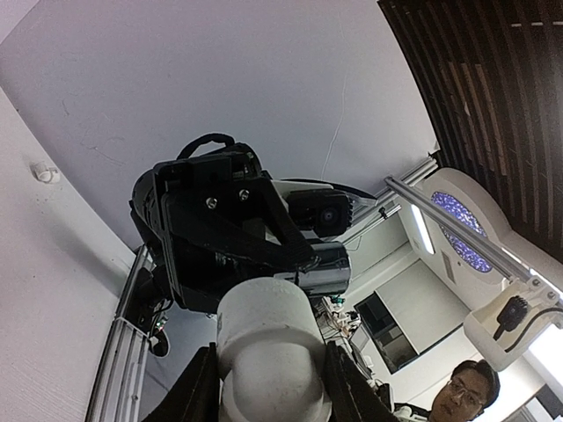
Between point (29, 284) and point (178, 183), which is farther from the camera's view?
point (29, 284)

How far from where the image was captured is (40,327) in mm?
371

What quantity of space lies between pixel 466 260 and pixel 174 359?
11.855ft

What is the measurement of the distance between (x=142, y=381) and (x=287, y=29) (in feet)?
2.846

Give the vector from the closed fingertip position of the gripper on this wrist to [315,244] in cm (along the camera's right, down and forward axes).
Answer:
(2.1, -3.2, 5.7)

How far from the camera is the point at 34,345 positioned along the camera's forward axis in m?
0.340

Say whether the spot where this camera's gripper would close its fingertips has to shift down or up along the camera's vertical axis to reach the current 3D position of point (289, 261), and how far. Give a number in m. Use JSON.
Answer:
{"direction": "up", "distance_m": 0.027}

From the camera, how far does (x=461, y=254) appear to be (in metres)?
3.218

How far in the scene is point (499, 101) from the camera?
5.235 ft

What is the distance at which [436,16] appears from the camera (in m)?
1.626

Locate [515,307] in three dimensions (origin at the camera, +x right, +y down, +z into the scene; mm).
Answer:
(372, 156, 339)

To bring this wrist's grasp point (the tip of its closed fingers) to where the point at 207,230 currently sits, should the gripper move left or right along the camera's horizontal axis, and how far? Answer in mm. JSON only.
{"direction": "left", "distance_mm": 33}

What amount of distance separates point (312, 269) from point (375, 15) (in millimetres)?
807

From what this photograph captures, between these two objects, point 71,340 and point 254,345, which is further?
point 71,340

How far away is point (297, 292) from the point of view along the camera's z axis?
0.111 meters

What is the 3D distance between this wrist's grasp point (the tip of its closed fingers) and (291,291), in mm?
26

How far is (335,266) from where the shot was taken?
0.145 m

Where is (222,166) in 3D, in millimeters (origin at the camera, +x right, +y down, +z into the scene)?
(-32, -24, 180)

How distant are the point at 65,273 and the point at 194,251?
51.6 centimetres

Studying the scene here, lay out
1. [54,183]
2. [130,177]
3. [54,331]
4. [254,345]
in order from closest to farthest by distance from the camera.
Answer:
[254,345] < [54,331] < [54,183] < [130,177]

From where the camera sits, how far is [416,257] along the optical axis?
5.370 meters

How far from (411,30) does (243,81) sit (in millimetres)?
2093

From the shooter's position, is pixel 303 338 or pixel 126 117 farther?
pixel 126 117

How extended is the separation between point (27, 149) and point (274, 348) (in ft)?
2.622

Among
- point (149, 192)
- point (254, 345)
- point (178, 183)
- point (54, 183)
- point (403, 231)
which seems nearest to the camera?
point (254, 345)

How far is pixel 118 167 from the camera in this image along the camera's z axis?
721 mm

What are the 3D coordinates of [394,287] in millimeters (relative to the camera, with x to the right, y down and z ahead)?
(2303, 1556, 5285)
